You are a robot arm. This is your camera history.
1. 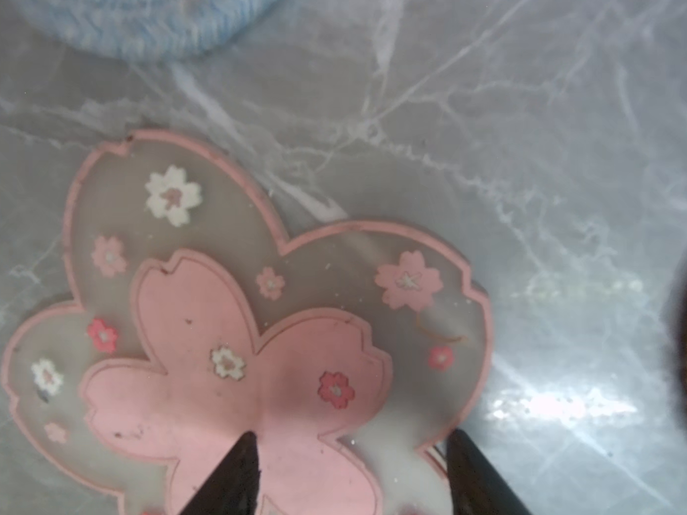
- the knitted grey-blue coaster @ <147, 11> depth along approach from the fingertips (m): 0.027
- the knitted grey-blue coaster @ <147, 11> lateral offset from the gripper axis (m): left by 0.044
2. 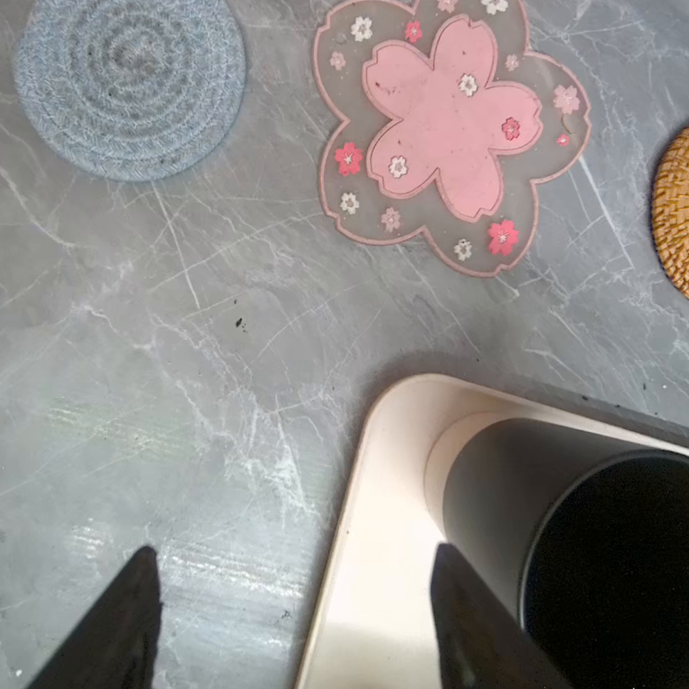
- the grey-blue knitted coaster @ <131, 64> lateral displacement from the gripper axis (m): left by 0.078
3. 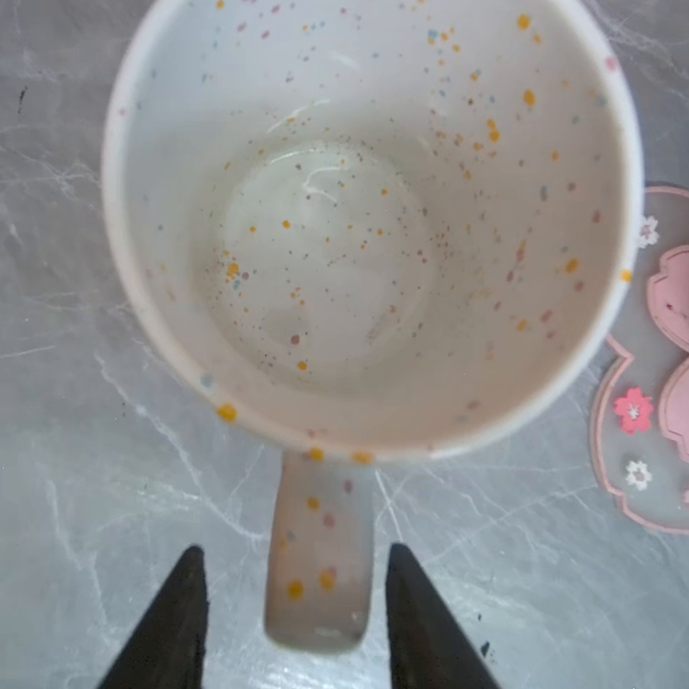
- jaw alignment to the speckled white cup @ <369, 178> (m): right by 0.029, up by 0.046
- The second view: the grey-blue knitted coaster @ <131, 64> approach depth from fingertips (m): 0.198
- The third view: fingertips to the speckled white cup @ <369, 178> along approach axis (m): 0.115
